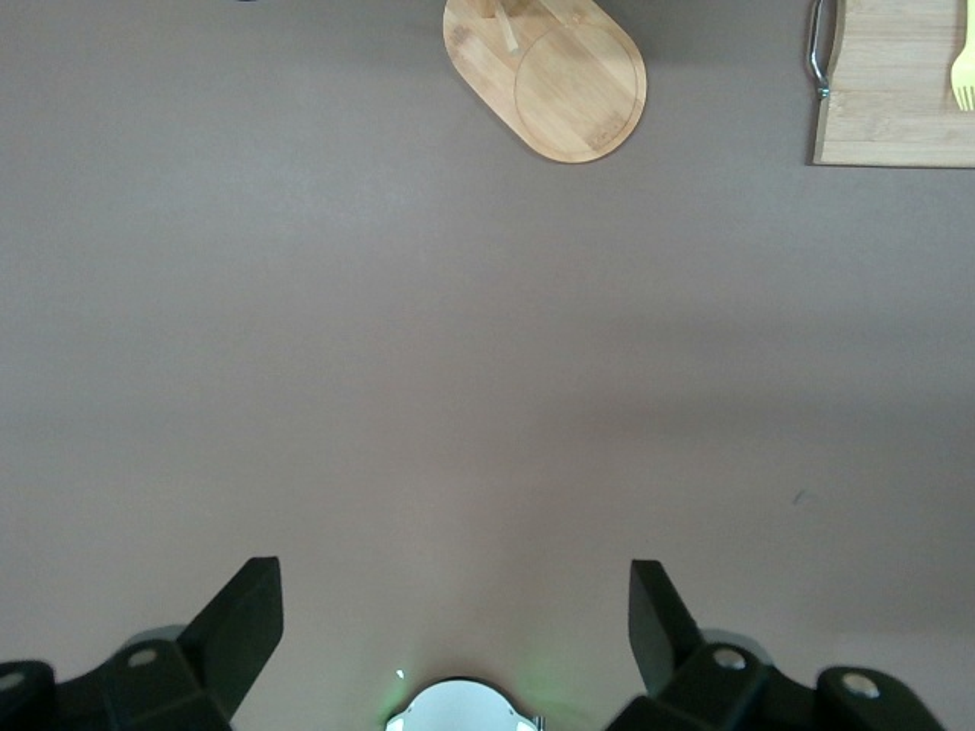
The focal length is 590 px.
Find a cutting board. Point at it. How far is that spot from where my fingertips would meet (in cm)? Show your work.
Where the fingertips would meet: pixel (455, 595), depth ≈ 16.4 cm
Cutting board: pixel (553, 64), depth ≈ 57.0 cm
Forward = object depth - fingertip depth = 57.0 - 16.4 = 40.6 cm
Right of the fingertips ≈ 7.0 cm
Down from the fingertips ≈ -36.1 cm
Straight-line distance = √(forward² + right² + down²) = √(40.6² + 7.0² + (-36.1)²) = 54.8 cm
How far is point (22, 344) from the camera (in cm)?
65.3
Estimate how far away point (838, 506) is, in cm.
66.6
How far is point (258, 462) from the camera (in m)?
0.68
